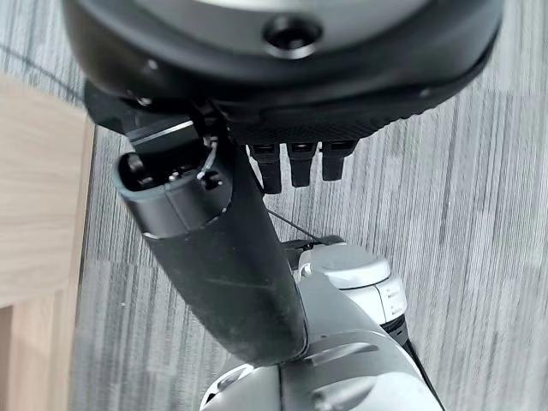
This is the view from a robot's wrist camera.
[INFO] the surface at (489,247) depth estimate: 54.0 cm.
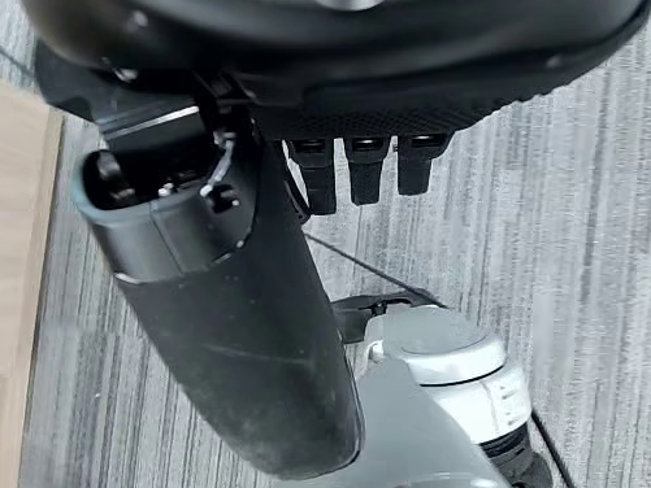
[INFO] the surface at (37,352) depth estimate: 64.7 cm.
